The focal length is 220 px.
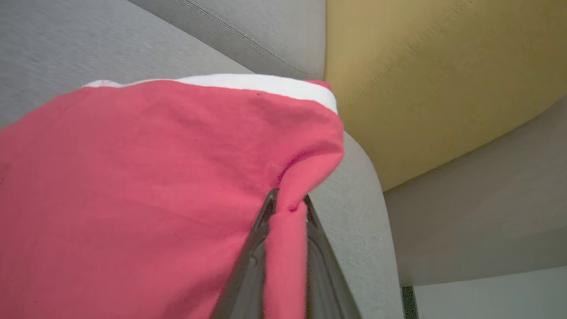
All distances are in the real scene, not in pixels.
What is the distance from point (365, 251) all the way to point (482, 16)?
0.354 metres

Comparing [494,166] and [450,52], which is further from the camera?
[494,166]

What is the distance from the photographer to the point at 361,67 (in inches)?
17.22

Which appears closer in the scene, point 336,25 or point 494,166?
point 494,166

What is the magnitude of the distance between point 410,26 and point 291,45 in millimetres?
209

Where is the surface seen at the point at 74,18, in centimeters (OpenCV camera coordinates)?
(-18.2, -12.2, 18.9)

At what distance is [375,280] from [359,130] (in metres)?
0.303

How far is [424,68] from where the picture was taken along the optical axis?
0.353 metres

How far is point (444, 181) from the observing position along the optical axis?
508 mm

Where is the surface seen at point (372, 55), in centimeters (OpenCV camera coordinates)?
(16.5, -19.2, 42.0)

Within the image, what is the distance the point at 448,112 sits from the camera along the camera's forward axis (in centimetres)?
39.0

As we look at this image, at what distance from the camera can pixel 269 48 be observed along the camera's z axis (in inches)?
16.31

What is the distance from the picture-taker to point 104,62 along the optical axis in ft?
0.586

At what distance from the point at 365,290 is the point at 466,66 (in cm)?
35.7

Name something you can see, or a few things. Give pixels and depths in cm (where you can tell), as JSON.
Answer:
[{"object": "folded garment", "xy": [146, 177]}, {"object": "yellow backrest", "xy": [444, 79], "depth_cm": 35.1}, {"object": "white band", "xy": [266, 83]}]

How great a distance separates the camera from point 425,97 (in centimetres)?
37.6

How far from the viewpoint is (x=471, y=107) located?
0.377 m

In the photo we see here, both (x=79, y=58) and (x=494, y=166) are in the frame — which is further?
(x=494, y=166)
